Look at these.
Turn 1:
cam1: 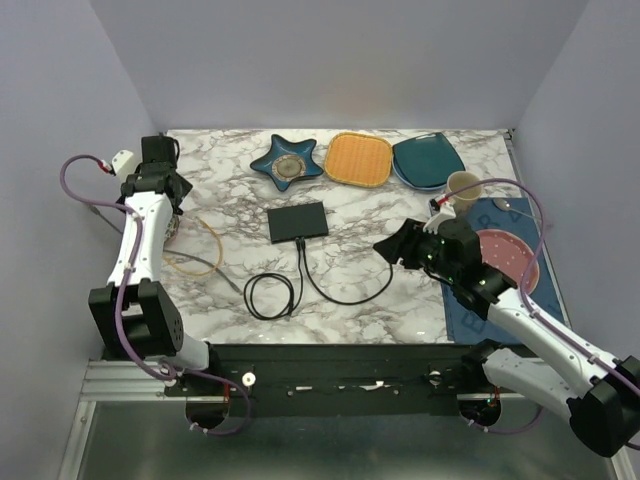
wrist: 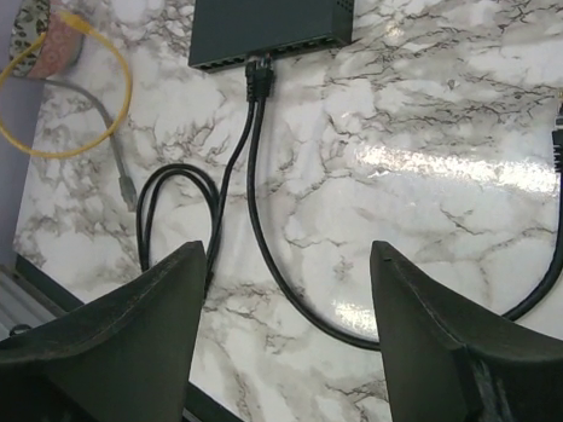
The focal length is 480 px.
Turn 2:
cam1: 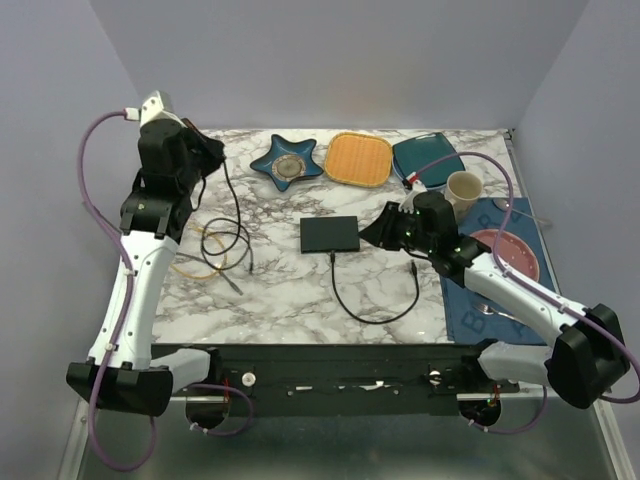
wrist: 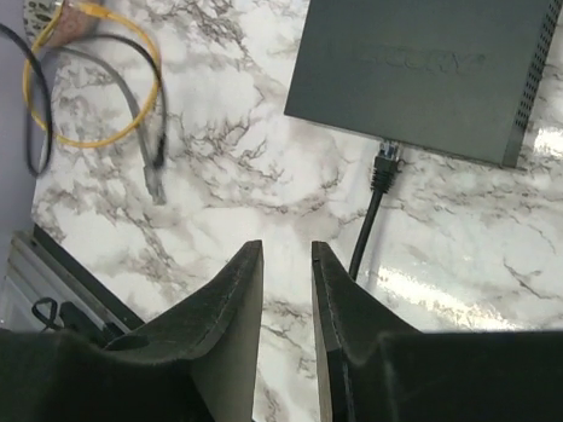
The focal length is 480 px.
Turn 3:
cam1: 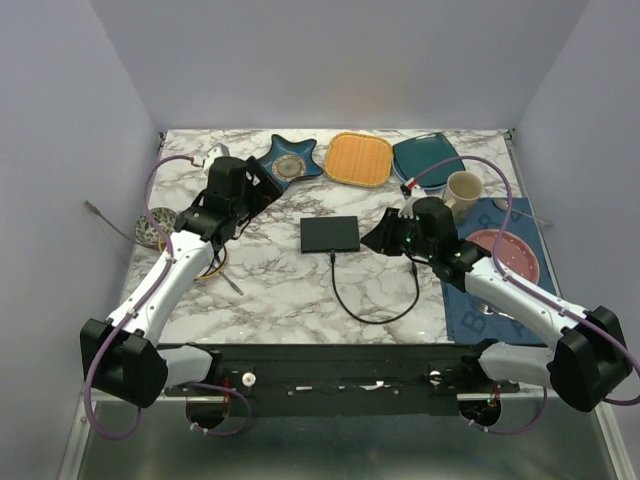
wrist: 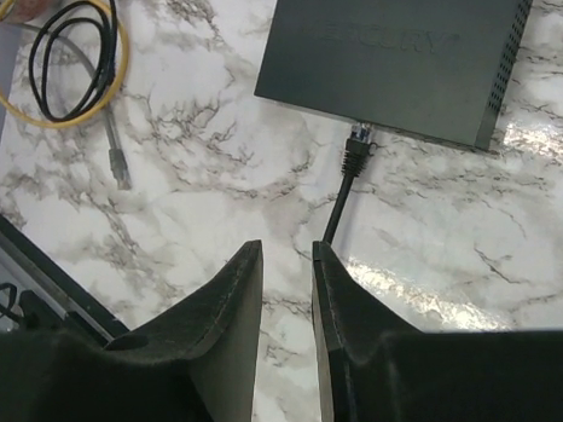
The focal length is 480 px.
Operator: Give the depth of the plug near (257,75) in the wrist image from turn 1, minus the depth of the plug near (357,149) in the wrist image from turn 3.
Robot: 8.8 centimetres
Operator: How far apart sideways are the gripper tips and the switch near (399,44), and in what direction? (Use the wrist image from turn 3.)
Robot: 6.0 centimetres right
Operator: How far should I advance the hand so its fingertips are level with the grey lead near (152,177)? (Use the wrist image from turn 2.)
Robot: 24.3 centimetres
